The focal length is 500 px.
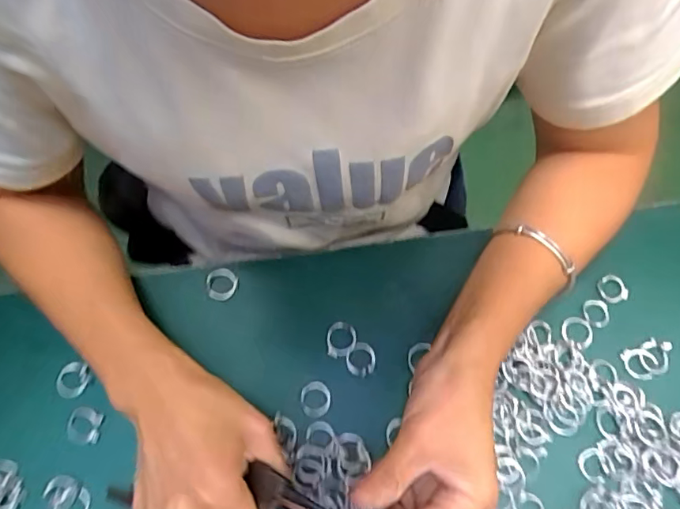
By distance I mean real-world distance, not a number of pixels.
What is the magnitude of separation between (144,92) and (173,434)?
178 mm

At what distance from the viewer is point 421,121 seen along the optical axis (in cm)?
26.8

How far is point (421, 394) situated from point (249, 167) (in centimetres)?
15.7

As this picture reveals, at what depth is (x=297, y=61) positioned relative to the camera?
24.1cm

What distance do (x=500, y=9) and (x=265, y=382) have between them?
289 millimetres

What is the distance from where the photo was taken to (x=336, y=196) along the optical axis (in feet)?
0.997

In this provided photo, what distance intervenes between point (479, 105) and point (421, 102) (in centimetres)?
5.4

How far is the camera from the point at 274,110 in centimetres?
25.6

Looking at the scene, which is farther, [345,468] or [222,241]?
[222,241]

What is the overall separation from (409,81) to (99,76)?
0.150 meters

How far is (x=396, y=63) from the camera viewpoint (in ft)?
0.795

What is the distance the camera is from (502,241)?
0.336 meters

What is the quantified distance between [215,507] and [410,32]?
0.824 ft

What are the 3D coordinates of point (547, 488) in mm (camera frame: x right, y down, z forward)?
(142, 160, 341)

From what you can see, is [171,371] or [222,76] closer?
[222,76]

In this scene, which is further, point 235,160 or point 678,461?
point 678,461

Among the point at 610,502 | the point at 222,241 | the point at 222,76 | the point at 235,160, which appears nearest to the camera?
the point at 222,76

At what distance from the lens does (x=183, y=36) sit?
0.229 meters

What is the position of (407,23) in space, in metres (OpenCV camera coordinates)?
(0.031, -0.106, 0.229)

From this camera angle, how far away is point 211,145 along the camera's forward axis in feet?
0.864

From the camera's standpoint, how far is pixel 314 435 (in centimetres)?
35.3

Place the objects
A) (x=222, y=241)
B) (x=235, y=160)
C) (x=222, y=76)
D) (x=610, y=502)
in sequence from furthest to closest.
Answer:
1. (x=222, y=241)
2. (x=610, y=502)
3. (x=235, y=160)
4. (x=222, y=76)

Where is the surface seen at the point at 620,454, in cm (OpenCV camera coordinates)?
(19.5, 13.9, 34.6)
